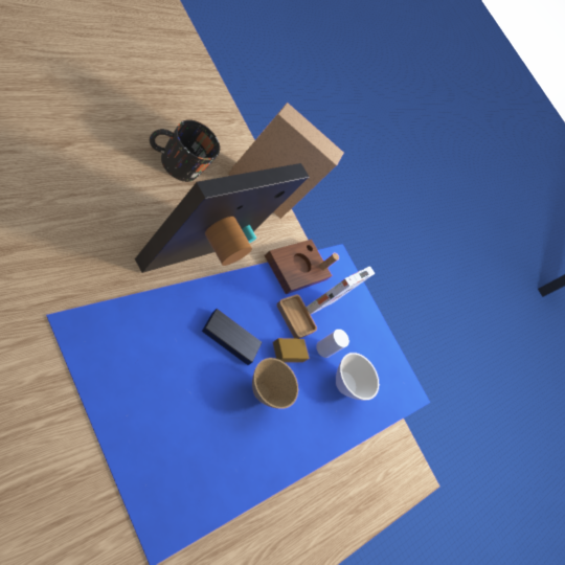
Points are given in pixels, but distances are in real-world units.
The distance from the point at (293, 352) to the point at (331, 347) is 0.07 m.
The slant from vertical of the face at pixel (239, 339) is 90°.
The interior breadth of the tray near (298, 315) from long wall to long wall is 0.04 m.
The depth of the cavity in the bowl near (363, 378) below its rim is 0.04 m.
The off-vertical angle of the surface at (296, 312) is 89°.
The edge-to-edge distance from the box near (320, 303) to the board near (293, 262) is 0.03 m.
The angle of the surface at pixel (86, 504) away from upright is 90°.
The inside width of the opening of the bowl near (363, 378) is 0.08 m.
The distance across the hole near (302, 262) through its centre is 0.04 m.
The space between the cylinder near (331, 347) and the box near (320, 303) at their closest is 0.05 m.
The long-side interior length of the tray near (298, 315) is 0.07 m.
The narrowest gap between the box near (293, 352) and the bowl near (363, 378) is 0.05 m.
